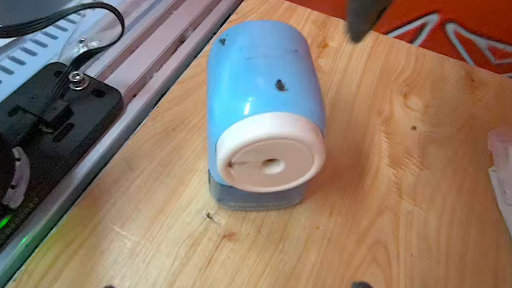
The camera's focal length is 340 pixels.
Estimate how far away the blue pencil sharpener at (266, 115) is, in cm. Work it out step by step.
Physical size ≈ 5.4 cm
Edge pixels: (207, 115), (324, 115)
Size in pixels = 324 − 207 = 117 px
Depth = focal length × physical size ÷ size in pixels = 340 × 5.4 ÷ 117 = 15.7 cm
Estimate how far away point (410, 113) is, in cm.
26.2
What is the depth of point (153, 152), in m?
0.229
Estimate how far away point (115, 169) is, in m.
0.218
